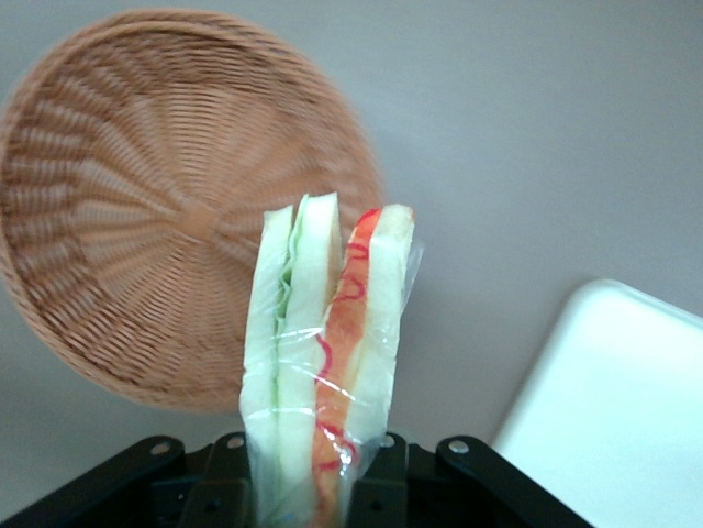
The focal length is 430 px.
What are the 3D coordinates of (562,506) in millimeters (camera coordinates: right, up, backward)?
(42, -48, -86)

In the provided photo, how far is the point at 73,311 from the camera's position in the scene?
345 millimetres

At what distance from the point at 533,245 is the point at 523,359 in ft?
0.339

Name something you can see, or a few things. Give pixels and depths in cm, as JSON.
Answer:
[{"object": "sandwich", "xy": [324, 362], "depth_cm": 11.0}, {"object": "round reddish-brown wicker basket", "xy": [154, 209], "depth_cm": 35.2}, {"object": "tray", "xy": [616, 418], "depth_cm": 39.4}]

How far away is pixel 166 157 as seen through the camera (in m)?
0.344

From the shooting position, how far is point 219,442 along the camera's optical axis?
4.45 inches

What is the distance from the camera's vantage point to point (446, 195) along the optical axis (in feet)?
1.182

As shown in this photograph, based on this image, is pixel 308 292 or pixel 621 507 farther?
pixel 621 507

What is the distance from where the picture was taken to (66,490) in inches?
3.50

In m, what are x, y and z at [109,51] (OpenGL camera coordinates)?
(-0.173, 0.154, -0.298)

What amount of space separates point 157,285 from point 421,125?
0.851 ft

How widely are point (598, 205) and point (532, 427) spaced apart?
0.209 meters

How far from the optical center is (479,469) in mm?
94

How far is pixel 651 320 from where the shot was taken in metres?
0.377

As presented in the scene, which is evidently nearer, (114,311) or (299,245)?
(299,245)

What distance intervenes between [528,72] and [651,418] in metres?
0.331

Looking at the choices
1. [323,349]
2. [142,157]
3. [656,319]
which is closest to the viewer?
[323,349]

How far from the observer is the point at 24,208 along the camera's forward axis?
1.068 feet
